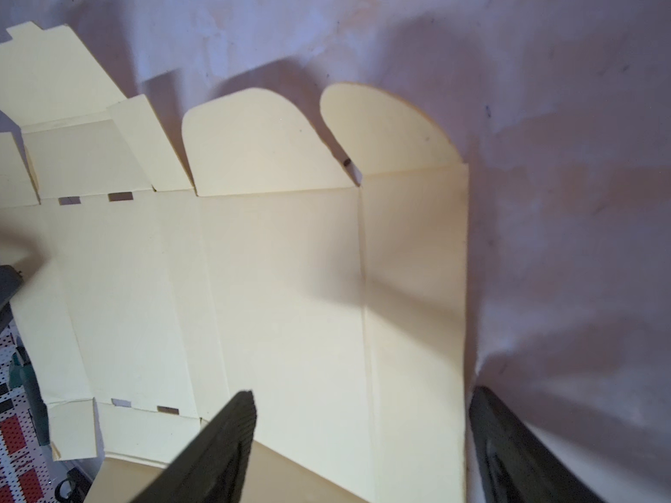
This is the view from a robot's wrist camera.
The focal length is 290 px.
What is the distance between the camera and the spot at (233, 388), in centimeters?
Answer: 17.2 cm
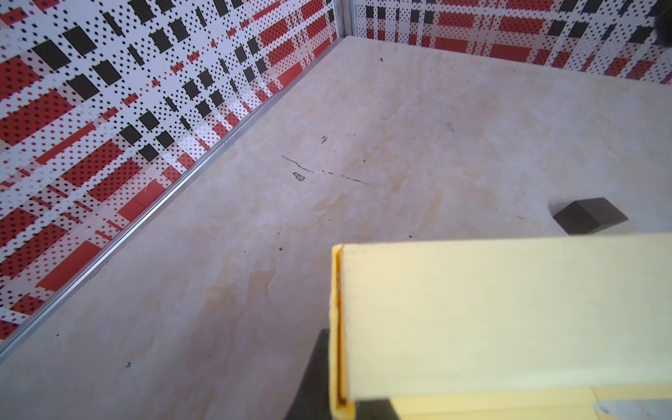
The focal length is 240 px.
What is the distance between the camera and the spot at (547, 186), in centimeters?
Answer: 28.2 cm
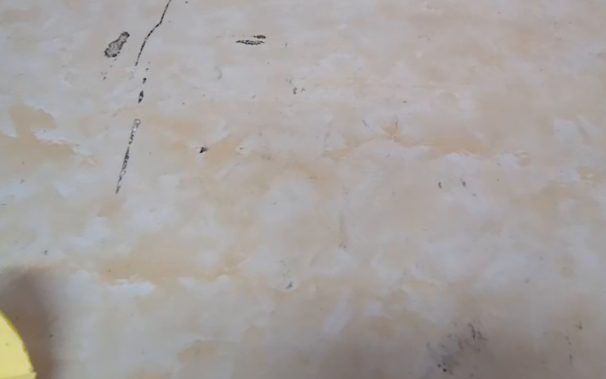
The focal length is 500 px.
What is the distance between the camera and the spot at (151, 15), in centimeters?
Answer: 30.4 cm
